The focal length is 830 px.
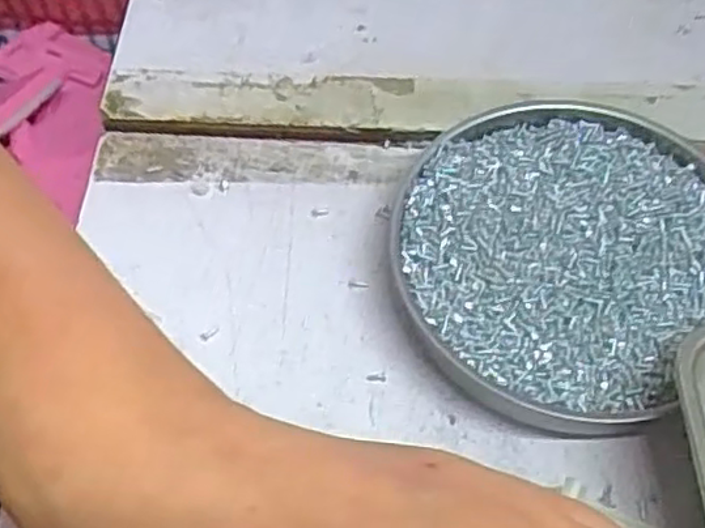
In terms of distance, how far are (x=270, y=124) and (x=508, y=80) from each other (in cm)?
10.8

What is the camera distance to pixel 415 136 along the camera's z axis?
0.354 metres

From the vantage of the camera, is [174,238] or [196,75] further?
[196,75]

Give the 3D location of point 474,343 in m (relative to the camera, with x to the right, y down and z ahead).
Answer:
(0.042, 0.027, 0.288)

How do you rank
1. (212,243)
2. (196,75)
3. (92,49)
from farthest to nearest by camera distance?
(92,49), (196,75), (212,243)

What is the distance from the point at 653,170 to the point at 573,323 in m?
0.077

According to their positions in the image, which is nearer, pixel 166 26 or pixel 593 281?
pixel 593 281

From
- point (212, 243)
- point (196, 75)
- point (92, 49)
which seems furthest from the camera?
point (92, 49)

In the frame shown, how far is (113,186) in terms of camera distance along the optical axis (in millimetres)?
345

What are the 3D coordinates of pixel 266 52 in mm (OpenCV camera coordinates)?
(-39, -95, 378)

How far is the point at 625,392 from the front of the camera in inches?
10.76

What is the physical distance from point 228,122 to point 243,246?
6.0cm

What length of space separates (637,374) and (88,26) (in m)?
1.175

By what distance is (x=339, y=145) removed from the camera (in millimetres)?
359

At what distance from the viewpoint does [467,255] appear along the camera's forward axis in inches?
12.01

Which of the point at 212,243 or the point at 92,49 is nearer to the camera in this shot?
the point at 212,243

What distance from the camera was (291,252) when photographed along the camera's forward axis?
33.0cm

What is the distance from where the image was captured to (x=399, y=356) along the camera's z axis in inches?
12.06

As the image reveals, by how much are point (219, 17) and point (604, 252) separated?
20.9 cm

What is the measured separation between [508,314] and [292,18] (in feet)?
0.604

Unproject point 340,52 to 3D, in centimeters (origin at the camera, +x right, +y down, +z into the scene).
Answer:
(-0.5, -9.6, 37.9)

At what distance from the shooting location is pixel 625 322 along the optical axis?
0.290m

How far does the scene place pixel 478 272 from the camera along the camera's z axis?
0.995 feet
